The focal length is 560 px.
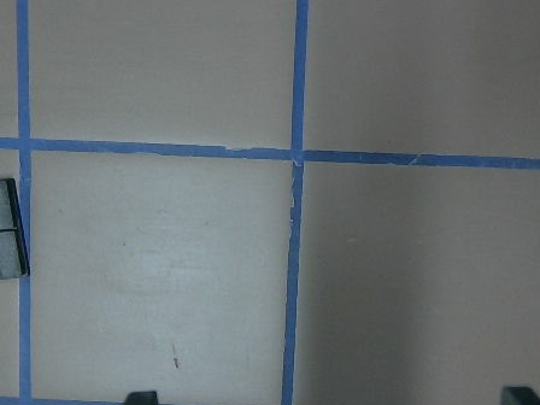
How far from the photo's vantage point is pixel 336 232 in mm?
497

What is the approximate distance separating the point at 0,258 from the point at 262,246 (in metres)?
0.228

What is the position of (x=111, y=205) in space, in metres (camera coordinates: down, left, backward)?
(0.003, 0.140, -0.498)

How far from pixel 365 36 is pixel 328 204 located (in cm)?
14.8

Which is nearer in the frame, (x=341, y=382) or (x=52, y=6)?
(x=52, y=6)

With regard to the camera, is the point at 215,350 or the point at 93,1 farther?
the point at 215,350

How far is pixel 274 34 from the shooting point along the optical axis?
47.8 cm

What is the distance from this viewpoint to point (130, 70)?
484mm

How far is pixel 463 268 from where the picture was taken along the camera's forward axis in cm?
49.8

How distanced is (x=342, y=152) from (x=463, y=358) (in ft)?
0.720

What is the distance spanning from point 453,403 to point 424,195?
0.196 metres

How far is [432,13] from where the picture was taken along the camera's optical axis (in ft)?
1.551

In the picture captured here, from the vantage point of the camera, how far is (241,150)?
1.608ft

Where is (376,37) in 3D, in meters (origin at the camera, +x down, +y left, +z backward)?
(-0.142, -0.092, -0.476)

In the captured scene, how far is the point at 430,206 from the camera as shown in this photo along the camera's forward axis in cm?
49.2

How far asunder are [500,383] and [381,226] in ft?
0.610

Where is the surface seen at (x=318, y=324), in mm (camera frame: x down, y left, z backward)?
(111, -44, -507)

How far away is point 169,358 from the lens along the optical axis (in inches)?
20.24

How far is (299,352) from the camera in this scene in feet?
1.674

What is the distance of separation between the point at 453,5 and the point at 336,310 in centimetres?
28.6
